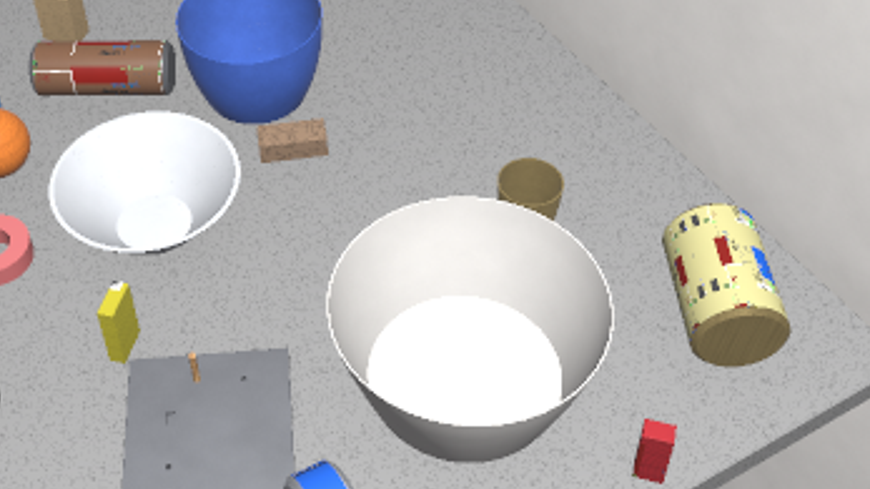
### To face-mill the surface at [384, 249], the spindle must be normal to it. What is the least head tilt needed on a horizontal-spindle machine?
16°

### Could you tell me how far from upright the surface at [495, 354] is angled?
90°

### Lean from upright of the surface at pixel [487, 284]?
19°

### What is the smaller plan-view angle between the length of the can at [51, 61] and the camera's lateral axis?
1°

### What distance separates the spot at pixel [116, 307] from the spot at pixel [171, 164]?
18.7 cm

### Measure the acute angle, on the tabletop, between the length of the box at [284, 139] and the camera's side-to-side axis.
11°

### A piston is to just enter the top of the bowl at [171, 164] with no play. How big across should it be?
15.4 cm

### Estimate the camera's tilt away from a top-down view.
40°

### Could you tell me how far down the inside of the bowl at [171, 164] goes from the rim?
5.7 cm

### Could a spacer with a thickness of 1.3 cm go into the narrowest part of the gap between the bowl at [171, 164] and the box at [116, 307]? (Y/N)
Y

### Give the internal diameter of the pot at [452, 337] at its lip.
20.3 cm

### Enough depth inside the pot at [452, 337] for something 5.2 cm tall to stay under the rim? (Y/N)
Y

